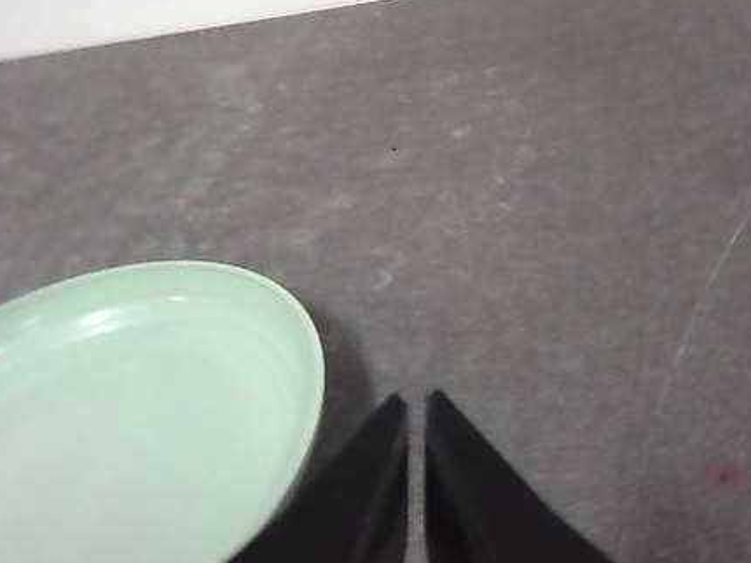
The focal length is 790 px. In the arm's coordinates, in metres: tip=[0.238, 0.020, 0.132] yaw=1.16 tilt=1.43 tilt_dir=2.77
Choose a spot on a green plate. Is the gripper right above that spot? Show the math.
Green plate: pixel (68, 451)
Going straight down, the gripper lands: below the picture
Offset right in the picture ≈ -0.159 m
Offset up in the picture ≈ 0.125 m
Picture right, in the arm's axes = (cos(yaw), sin(yaw)) = (cos(1.16), sin(1.16)) = (0.399, 0.917)
Picture up, in the arm's axes = (-sin(yaw), cos(yaw)) = (-0.917, 0.399)
Move = offset right × picture right + offset up × picture up = -0.159 × (0.399, 0.917) + 0.125 × (-0.917, 0.399) = (-0.178, -0.096) m
Target = tip + move = (0.238, 0.020) + (-0.178, -0.096) = (0.060, -0.076) m
Length of the move = √((-0.178)² + (-0.096)²) = 0.202 m
Lined up (within 0.02 m)? 0.202 ≥ 0.02, so no
